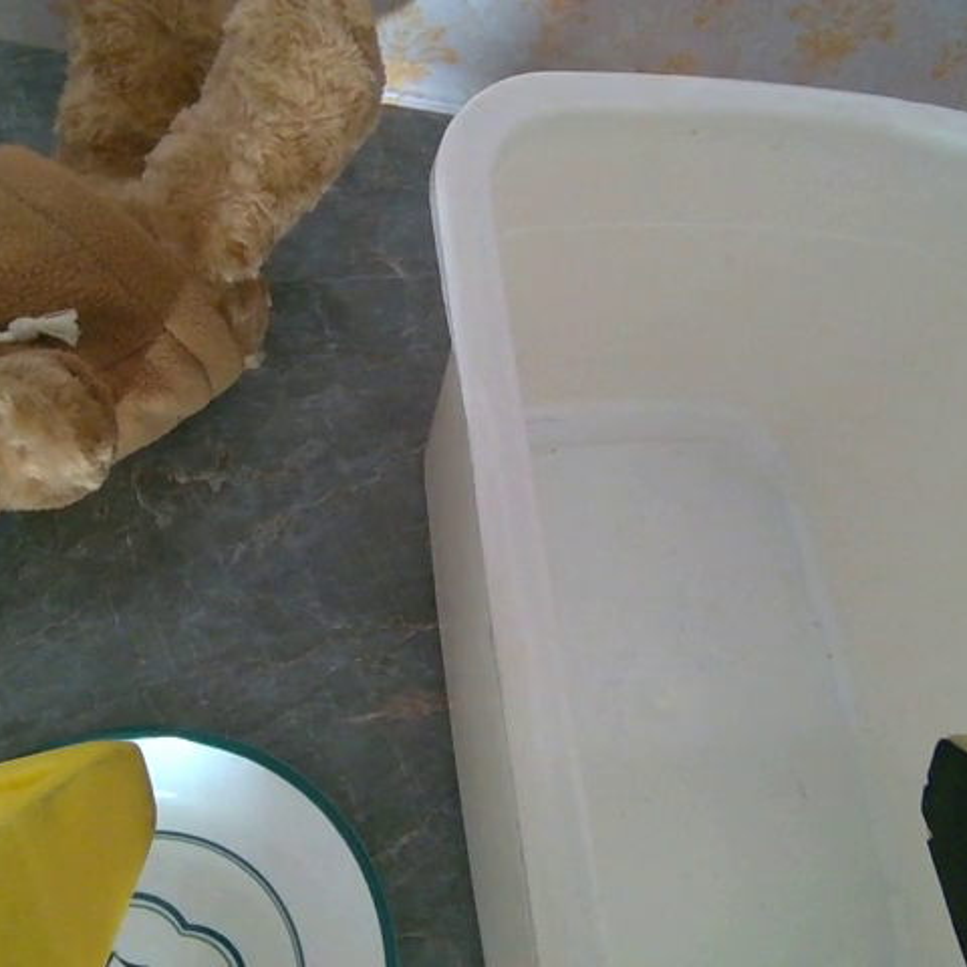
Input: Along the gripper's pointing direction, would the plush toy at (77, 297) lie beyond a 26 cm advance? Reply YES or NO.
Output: NO
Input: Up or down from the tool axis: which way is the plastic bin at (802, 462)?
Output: It's down.
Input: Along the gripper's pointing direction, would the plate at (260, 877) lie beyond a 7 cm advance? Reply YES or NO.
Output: YES
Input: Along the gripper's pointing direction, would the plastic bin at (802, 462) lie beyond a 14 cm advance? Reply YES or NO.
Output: YES
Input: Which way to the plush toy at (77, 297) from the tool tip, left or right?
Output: The plush toy at (77, 297)? left.
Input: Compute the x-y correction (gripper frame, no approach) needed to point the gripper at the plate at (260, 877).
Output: It's 3.8 in left and 7.0 in down.
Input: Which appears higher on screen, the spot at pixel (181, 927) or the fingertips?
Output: The fingertips are higher in the photo.
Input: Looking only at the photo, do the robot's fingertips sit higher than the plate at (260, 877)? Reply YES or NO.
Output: YES.
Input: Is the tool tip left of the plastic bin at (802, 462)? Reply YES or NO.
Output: YES
